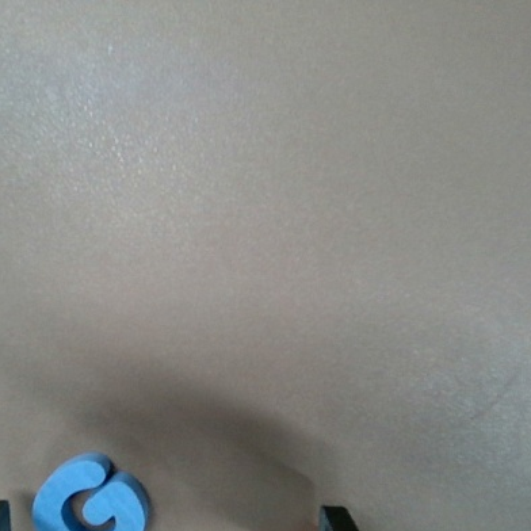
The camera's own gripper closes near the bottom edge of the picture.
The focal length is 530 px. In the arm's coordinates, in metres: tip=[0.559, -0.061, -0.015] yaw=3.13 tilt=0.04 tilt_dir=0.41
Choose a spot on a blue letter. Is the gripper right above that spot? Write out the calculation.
Blue letter: at (117, 504)
Spot straight below the gripper: (165, 529)
Offset right in the picture: about -0.012 m
Offset up in the picture: about 0.015 m
Picture right, in the arm's axes = (cos(yaw), sin(yaw)) = (cos(3.13), sin(3.13)) = (-1.000, 0.012)
Picture up, in the arm's axes = (-sin(yaw), cos(yaw)) = (-0.012, -1.000)
Move = offset right * picture right + offset up * picture up = -0.012 * (-1.000, 0.012) + 0.015 * (-0.012, -1.000) = (0.012, -0.015) m
New position = tip + move = (0.559, -0.061) + (0.012, -0.015) = (0.571, -0.076) m
Length of the move = sqrt(0.012^2 + (-0.015)^2) = 0.019 m
Lined up (within 0.02 m)? 0.019 < 0.02, so yes
